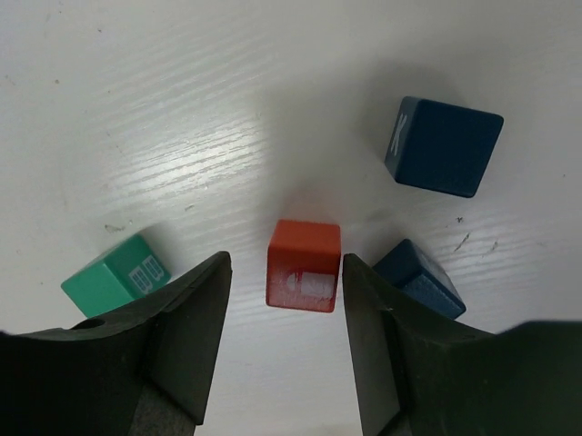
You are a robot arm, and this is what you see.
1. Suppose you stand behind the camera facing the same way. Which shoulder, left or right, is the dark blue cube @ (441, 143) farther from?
left
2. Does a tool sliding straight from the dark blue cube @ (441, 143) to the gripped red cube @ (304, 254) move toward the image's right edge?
no
